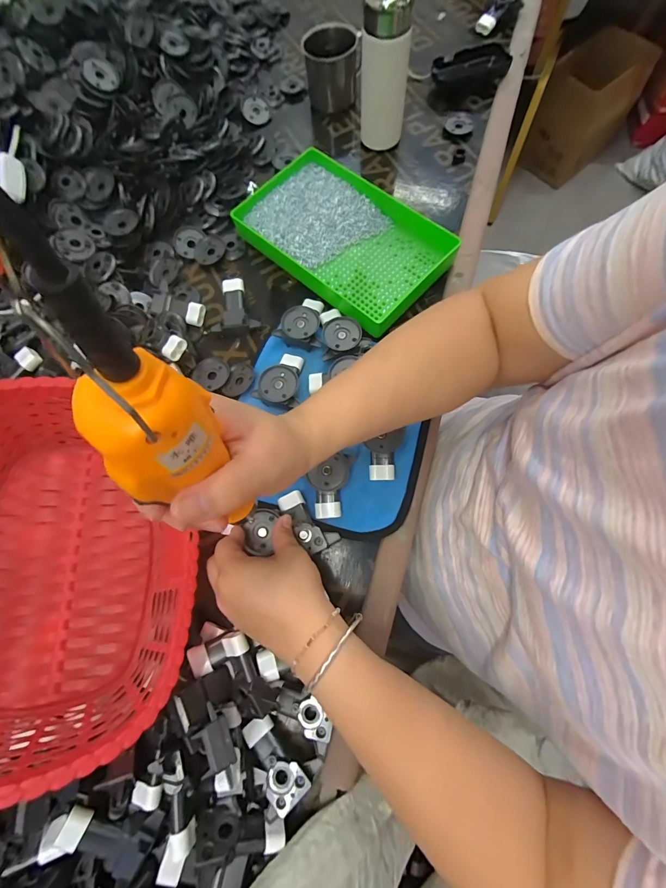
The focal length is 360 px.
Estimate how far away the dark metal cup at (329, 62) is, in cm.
50.6
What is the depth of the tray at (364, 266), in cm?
43.5
